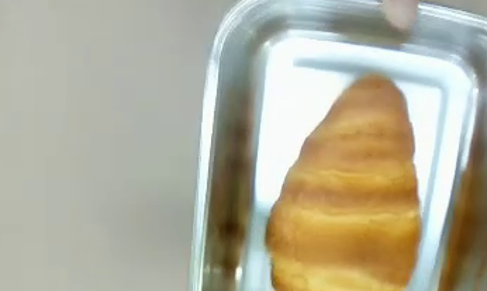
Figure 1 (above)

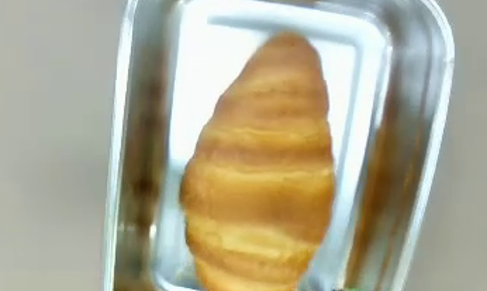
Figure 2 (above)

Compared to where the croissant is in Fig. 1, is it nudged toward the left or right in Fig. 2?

left

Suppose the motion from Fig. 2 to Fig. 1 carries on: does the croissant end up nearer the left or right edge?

right

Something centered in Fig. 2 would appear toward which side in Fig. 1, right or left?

right

